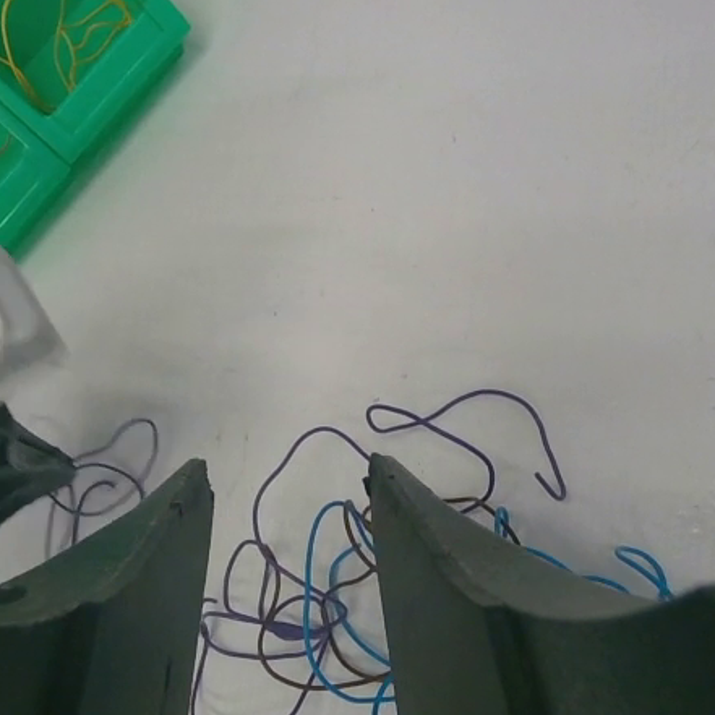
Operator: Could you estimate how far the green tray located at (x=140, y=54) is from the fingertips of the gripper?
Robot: Around 35.9 centimetres to the green tray located at (x=140, y=54).
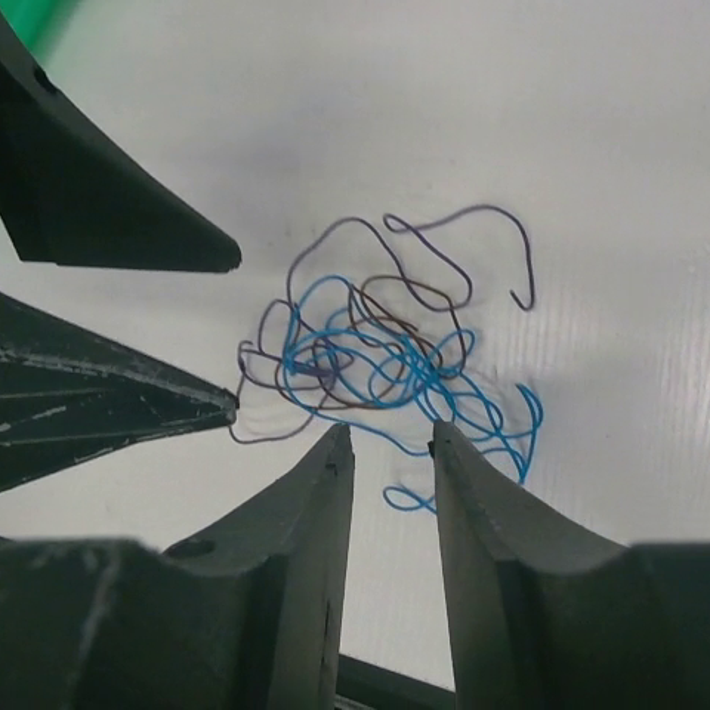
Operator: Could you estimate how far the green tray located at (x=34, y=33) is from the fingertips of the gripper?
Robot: Around 40.5 centimetres to the green tray located at (x=34, y=33).
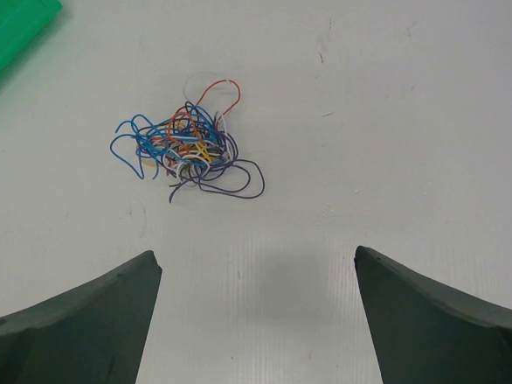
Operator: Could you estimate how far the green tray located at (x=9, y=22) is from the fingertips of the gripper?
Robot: Around 43.9 centimetres to the green tray located at (x=9, y=22).
